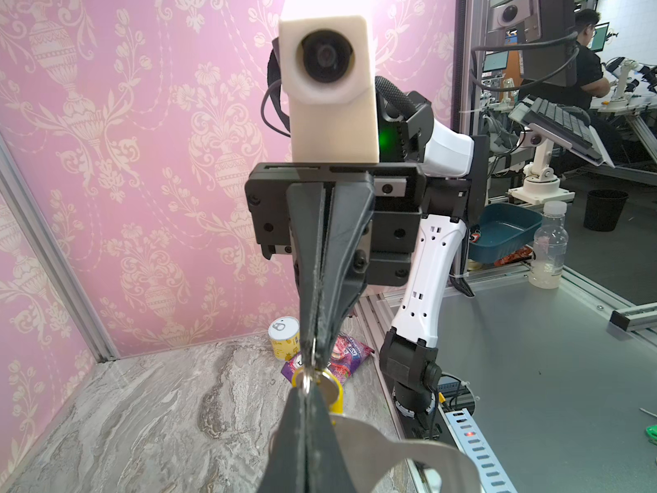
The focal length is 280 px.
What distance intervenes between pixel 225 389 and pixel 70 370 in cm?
43.0

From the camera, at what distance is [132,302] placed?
2.356ft

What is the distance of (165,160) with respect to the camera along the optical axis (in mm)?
595

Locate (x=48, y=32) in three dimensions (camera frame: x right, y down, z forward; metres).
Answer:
(-0.533, -0.382, 0.475)

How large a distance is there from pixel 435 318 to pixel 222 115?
0.557 metres

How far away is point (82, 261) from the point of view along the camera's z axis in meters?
0.654

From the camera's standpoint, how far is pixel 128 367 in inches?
26.57

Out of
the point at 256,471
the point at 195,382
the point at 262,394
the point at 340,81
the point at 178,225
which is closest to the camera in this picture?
the point at 340,81

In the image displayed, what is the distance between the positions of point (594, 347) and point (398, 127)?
63.3 cm

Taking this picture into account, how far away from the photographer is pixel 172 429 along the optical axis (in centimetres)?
52.6

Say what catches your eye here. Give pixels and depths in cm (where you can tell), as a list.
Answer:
- flat grey fob (406, 452)
- yellow can (284, 339): 61.8 cm
- small metal ring (310, 378)

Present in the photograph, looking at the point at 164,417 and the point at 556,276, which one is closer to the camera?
the point at 164,417

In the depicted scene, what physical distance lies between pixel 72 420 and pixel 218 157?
62.6 centimetres

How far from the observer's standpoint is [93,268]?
66.4cm

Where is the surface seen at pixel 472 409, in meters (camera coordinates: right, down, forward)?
(0.246, 0.263, 0.506)

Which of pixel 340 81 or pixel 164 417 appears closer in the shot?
pixel 340 81

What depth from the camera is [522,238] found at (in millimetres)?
809

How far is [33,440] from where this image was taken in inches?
21.25
